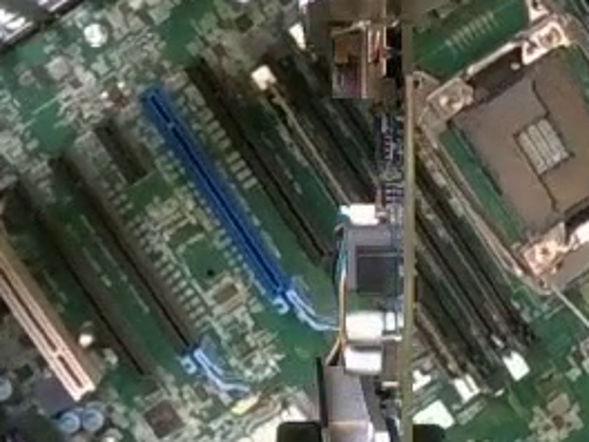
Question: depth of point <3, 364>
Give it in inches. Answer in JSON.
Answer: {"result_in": 13}

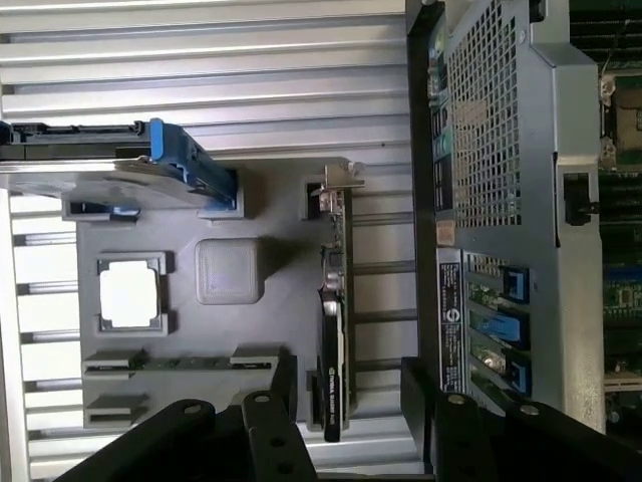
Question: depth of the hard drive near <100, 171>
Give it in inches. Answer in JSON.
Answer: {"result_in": 7}

